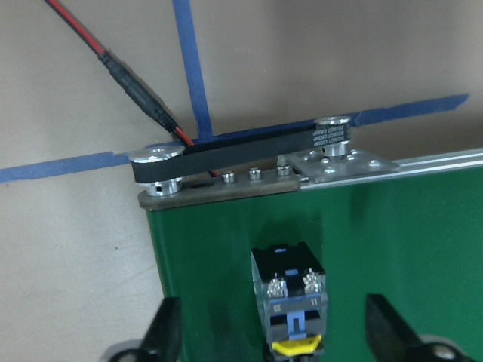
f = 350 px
What left/right and up/down correction puts the yellow-capped button dead ahead of the jaws? Give it in centimetres.
0.9 centimeters to the right / 1.9 centimeters down
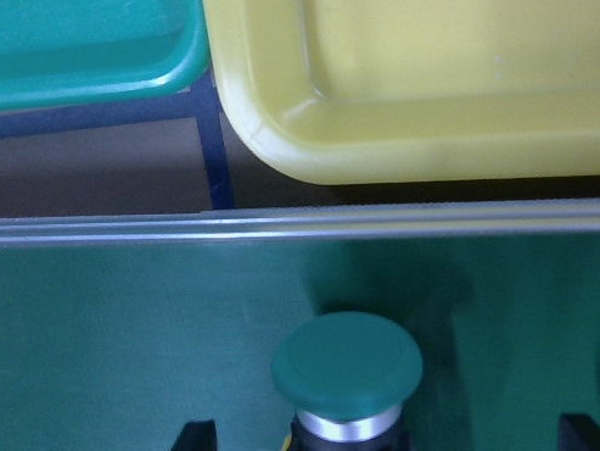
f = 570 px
What left/right and up/down correction puts the green button dead ahead of the jaws? Give it in centimetres.
1.1 centimeters to the left / 2.3 centimeters up
